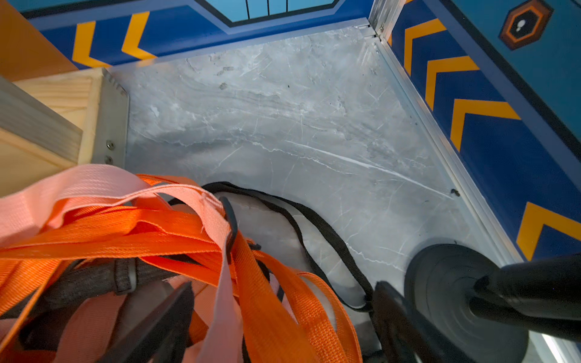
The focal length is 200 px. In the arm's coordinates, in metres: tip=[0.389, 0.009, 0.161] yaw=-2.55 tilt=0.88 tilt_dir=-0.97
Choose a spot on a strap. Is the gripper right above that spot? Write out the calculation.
Strap: at (313, 220)
Where the gripper would land: (287, 282)
Gap right in the image ≈ 0.032 m
Gap up in the image ≈ 0.065 m
Image right, in the arm's axes = (cos(yaw), sin(yaw)) = (cos(-2.55), sin(-2.55)) = (-0.830, -0.558)
Image up, in the arm's axes = (-sin(yaw), cos(yaw)) = (0.558, -0.830)
Move = gap right · image right + gap up · image up = 0.032 · (-0.830, -0.558) + 0.065 · (0.558, -0.830) = (0.010, -0.072) m
New position = tip + move = (0.389, 0.009) + (0.010, -0.072) = (0.399, -0.063) m
Distance to move = √(0.010² + (-0.072)²) = 0.073 m
Lined up (within 0.02 m)? 0.073 ≥ 0.02, so no
